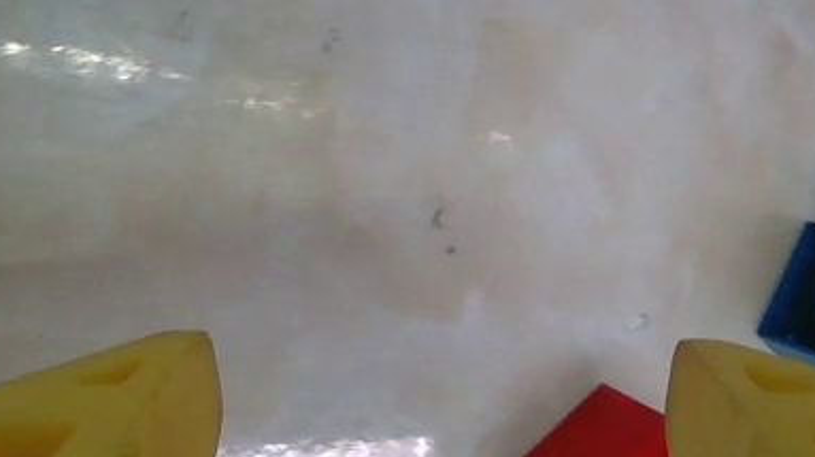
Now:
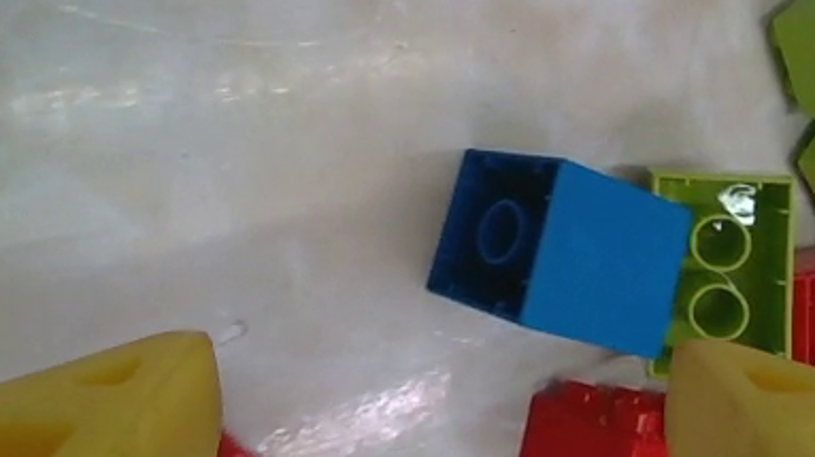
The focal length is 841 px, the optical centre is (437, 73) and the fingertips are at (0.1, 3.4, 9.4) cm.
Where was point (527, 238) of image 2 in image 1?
out of view
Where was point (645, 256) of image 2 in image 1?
out of view
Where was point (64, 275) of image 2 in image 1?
[558, 234]
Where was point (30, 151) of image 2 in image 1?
[565, 124]
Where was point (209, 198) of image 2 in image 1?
[653, 203]
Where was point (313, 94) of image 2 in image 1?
[732, 140]
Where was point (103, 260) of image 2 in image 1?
[582, 230]
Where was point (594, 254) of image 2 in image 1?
out of view
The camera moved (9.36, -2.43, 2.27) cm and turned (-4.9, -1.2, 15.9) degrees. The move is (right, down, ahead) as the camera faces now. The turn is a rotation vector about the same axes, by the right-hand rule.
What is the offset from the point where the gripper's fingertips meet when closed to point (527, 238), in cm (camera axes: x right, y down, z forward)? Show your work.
Match in image 1: out of view, so can't triangulate
Estimated depth ~ 16.0 cm
Right of the camera = (x - centre x) * depth / focal length = (527 - 437) * 16.0 / 841 = 1.7 cm
Down from the camera = (y - centre y) * depth / focal length = (238 - 73) * 16.0 / 841 = 3.1 cm
Offset = (right, down, depth) - fingertips = (1.7, 3.1, 16.0) - (0.1, 3.4, 9.4) = (1.6, -0.3, 6.6) cm
Is that point where the fingertips would close? no
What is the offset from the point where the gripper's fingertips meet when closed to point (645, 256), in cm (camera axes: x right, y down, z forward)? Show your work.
Match in image 1: out of view, so can't triangulate
Estimated depth ~ 16.8 cm
Right of the camera = (x - centre x) * depth / focal length = (645 - 437) * 16.8 / 841 = 4.2 cm
Down from the camera = (y - centre y) * depth / focal length = (256 - 73) * 16.8 / 841 = 3.7 cm
Offset = (right, down, depth) - fingertips = (4.2, 3.7, 16.8) - (0.1, 3.4, 9.4) = (4.1, 0.3, 7.4) cm
Is that point where the fingertips would close? no
